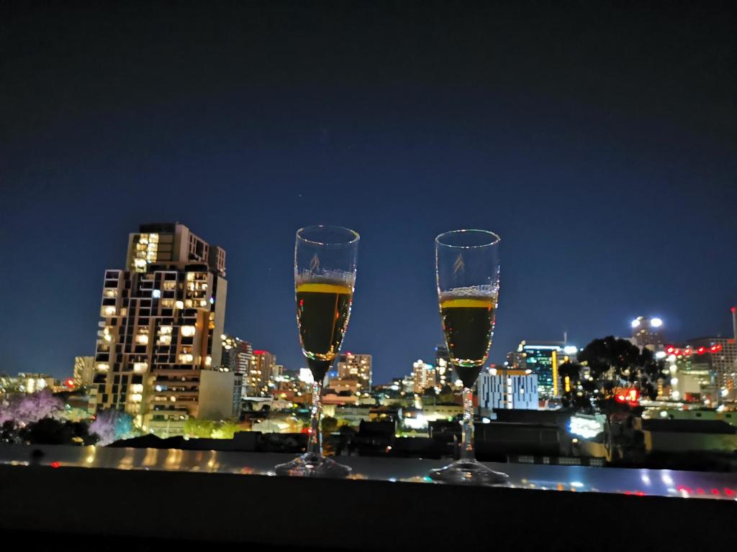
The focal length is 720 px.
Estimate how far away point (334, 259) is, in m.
0.641
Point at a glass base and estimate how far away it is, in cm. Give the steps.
Position in the image: (468, 474)
Edge pixels: (430, 471), (509, 476)
Apparent size = √((509 - 430)² + (476 - 471)²) = 79 px
Real size ≈ 5.5 cm
Depth = focal length × real size / apparent size = 720 × 5.5 / 79 = 50.1 cm
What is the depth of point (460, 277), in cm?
63.8
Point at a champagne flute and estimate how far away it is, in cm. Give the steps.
Position in the image: (467, 331)
Edge pixels: (467, 230), (467, 481)
Apparent size = 481 - 230 = 251 px
Real size ≈ 22.1 cm
Depth = focal length × real size / apparent size = 720 × 22.1 / 251 = 63.4 cm
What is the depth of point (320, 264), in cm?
63.6
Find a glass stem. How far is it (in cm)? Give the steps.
Position in the image: (467, 425)
Edge pixels: (467, 459), (468, 387)
Apparent size = √((468 - 467)² + (459 - 387)²) = 72 px
Real size ≈ 5.8 cm
Depth = focal length × real size / apparent size = 720 × 5.8 / 72 = 58.0 cm
